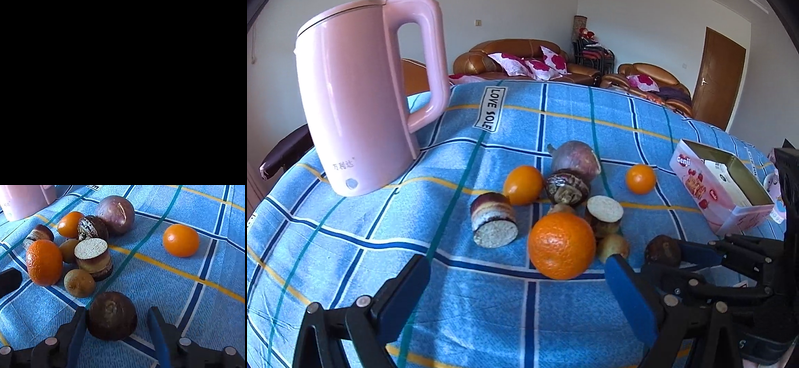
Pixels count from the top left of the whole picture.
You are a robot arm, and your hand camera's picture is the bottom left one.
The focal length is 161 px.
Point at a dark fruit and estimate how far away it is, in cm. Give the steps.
Location: (112, 315)
Opposite edges: (87, 316), (137, 316)
Size in the image = 137 - 87 = 50 px
Real size: about 3.4 cm
Distance = focal length * real size / size in the image = 161 * 3.4 / 50 = 10.9 cm
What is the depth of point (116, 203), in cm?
16.5
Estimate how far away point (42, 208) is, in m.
0.30
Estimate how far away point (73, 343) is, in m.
0.08
